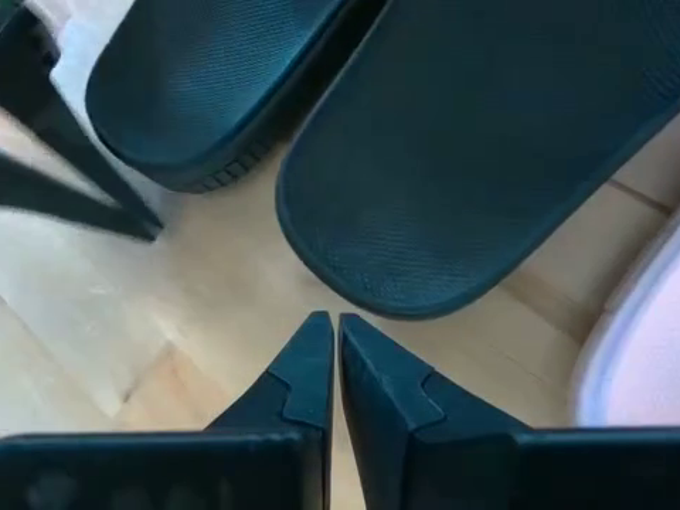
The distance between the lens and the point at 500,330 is 14.7 cm.
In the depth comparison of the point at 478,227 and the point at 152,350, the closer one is the point at 478,227.
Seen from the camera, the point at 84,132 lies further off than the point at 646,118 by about 3.1 cm.
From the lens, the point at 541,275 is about 14.6 cm away.
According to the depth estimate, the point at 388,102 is 13.6 cm from the camera.
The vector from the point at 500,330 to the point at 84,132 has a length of 15.1 cm.
